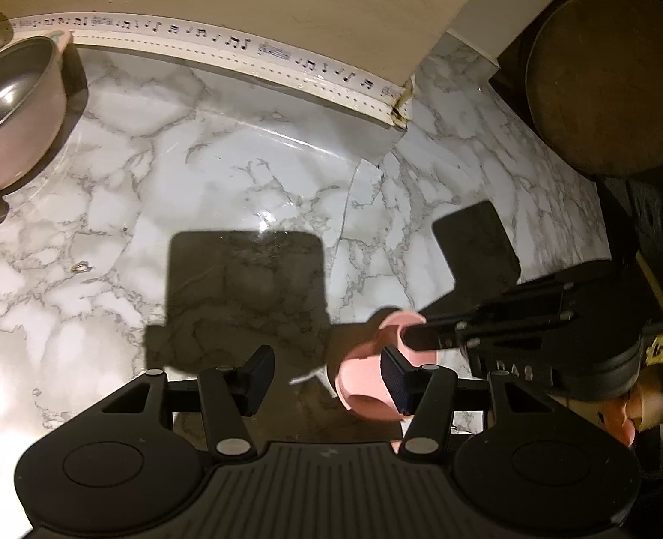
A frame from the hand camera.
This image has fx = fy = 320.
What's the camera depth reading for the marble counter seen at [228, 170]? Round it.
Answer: 22 cm
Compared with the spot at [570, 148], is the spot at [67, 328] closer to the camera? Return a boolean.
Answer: true
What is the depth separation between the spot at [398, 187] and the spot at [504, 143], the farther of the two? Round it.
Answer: 9 cm
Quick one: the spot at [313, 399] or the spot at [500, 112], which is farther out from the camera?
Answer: the spot at [500, 112]
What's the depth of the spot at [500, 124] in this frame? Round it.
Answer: 37 cm
